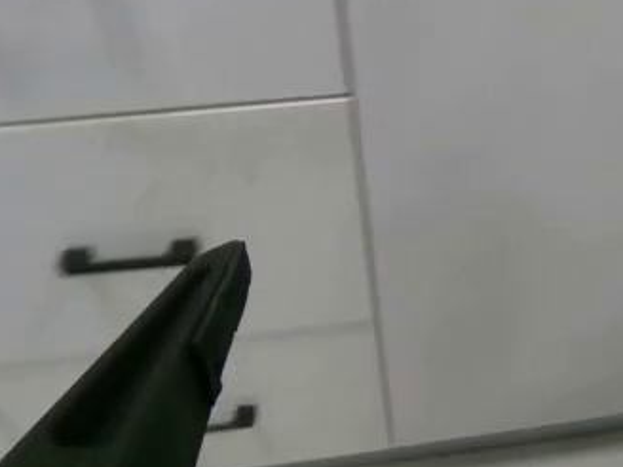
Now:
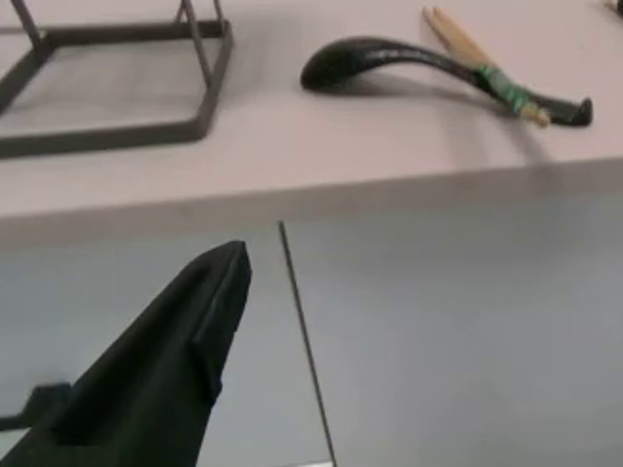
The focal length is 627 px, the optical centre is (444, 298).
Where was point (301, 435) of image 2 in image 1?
[321, 38]
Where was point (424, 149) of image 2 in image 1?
out of view
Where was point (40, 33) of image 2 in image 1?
out of view
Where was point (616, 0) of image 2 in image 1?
out of view
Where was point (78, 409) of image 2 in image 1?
on the gripper
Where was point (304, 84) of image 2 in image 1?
out of view
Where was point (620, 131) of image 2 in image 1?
out of view
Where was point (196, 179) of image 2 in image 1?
out of view
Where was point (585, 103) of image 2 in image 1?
out of view
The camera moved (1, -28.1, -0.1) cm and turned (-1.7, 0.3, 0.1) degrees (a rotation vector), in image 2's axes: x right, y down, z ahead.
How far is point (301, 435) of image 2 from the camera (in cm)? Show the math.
Same point in image 1: (321, 38)
Lens distortion: small
With the camera's turn undone = (321, 38) rotated by (1.7, -0.3, -0.1) degrees = (315, 16)
Disparity in y = 16 - 435 = -419 px
Pixels from centre = 16 - 298 = -282 px
Depth = (focal length × move down - pixels from centre × move ahead) / disparity = (627 × (-28.1) - (-282) × (-0.1)) / (-419) = (-17618.7 - 28.2) / (-419) = -17646.9 / (-419) = 42.1 cm
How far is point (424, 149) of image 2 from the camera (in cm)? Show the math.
Same point in image 1: out of view, so can't triangulate
Estimated depth ≈ 30.6 cm
